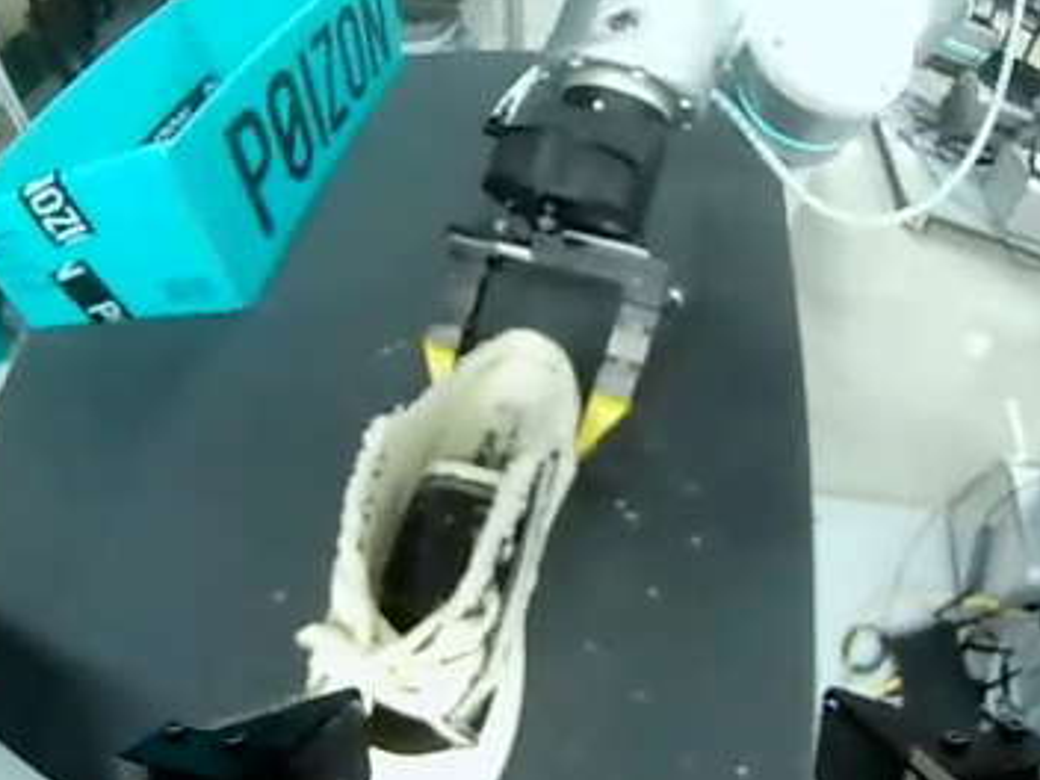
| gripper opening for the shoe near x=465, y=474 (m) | 0.081 |
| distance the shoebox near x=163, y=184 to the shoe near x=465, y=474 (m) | 0.279 |
